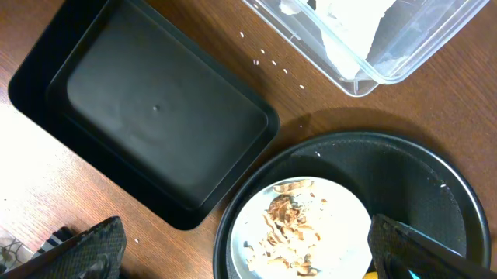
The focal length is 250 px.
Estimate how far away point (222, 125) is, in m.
0.329
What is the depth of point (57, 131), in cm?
30.4
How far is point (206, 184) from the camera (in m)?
0.340
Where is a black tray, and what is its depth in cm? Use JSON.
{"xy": [119, 86], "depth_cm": 32.3}
